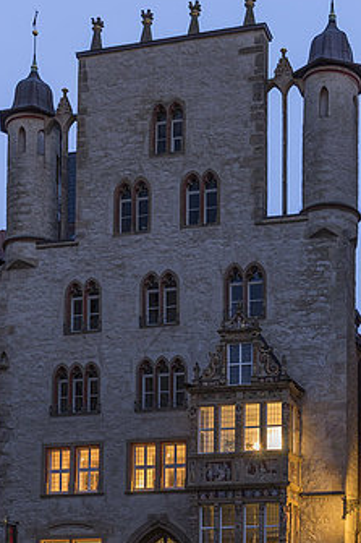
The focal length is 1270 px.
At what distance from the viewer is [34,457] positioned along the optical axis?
44477 mm

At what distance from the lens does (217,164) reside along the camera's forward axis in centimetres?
4433

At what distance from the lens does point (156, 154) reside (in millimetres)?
45438

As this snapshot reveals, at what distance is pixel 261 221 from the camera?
141ft

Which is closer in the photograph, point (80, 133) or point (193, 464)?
point (193, 464)

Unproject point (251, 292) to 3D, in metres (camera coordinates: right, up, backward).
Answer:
(2.40, -0.71, -42.83)

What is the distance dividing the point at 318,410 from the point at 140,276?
8192 millimetres

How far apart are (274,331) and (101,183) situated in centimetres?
891

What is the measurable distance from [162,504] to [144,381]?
4.34 meters

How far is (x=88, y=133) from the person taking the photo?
46664mm

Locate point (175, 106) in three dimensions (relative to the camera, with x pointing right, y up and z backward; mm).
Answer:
(-175, 5889, -45700)

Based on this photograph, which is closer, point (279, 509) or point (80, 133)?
point (279, 509)

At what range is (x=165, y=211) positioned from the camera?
146ft

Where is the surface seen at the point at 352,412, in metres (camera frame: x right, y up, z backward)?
(5.62, -4.61, -41.34)

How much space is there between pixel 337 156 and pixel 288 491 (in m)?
11.7

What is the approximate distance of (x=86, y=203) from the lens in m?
46.0

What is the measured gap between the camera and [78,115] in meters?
47.1

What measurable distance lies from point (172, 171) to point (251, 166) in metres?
2.97

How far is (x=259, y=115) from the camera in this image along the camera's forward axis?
144ft

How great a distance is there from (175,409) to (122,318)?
3912 millimetres
